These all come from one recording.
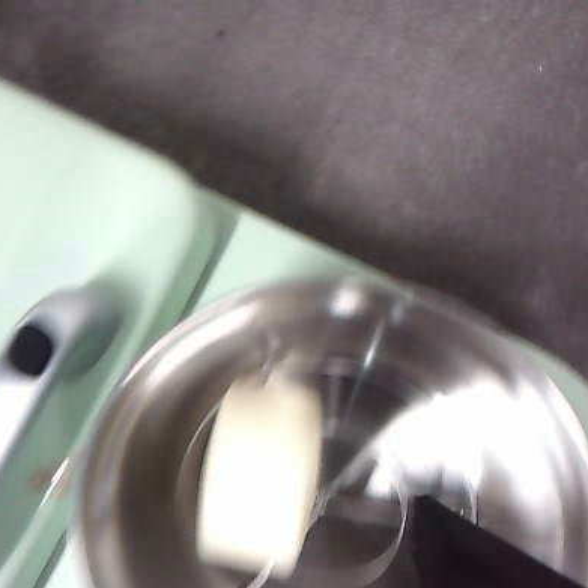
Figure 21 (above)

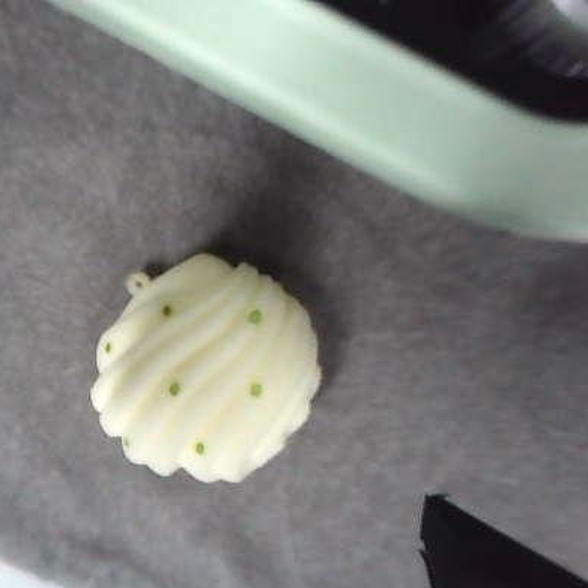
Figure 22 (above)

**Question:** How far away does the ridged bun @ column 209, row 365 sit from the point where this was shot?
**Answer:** 0.155 m

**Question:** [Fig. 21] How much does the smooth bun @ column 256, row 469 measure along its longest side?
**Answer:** 0.072 m

